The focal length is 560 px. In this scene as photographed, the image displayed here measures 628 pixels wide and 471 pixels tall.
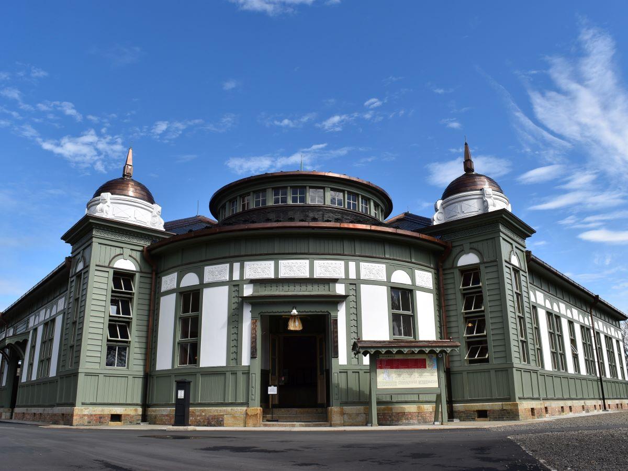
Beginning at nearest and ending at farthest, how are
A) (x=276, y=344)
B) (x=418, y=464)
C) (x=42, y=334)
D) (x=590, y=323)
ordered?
(x=418, y=464) < (x=276, y=344) < (x=42, y=334) < (x=590, y=323)

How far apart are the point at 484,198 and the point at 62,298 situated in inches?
761

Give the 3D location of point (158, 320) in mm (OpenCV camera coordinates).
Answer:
(-6051, 3296, 22000)

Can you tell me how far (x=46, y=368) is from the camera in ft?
85.4

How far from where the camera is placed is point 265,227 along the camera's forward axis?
20.2m

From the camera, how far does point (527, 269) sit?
25.3m

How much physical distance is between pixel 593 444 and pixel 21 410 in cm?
2819

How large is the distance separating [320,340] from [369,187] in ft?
22.9

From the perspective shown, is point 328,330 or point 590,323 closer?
point 328,330

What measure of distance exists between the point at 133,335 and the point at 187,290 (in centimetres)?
290

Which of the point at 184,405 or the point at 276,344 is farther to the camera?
the point at 276,344

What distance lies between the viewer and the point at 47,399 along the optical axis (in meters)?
24.2

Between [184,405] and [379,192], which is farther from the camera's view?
[379,192]

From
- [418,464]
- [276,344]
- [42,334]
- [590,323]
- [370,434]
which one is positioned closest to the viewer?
[418,464]

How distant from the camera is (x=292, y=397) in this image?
23.9m

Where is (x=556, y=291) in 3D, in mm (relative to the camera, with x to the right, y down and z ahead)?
(12442, 2865, 29000)

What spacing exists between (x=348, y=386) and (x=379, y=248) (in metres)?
5.16

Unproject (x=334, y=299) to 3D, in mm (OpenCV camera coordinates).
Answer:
(700, 2210, 19609)

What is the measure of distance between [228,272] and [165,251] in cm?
351

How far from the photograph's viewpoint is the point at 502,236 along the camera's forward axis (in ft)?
70.1

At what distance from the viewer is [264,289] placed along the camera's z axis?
19.9 metres

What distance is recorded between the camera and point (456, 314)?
2152cm

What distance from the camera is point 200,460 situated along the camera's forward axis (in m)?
8.62
